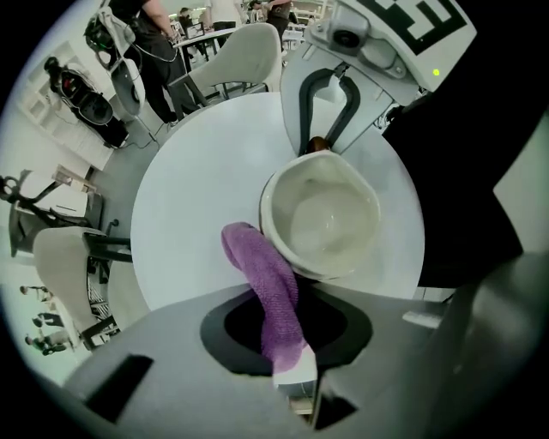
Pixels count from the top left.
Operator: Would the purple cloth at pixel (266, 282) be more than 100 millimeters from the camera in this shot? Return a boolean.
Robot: false
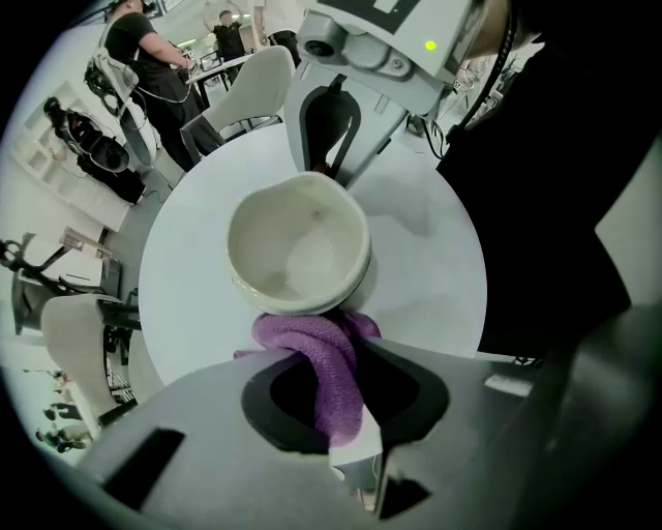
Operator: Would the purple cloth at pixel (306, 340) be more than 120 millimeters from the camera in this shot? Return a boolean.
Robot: false
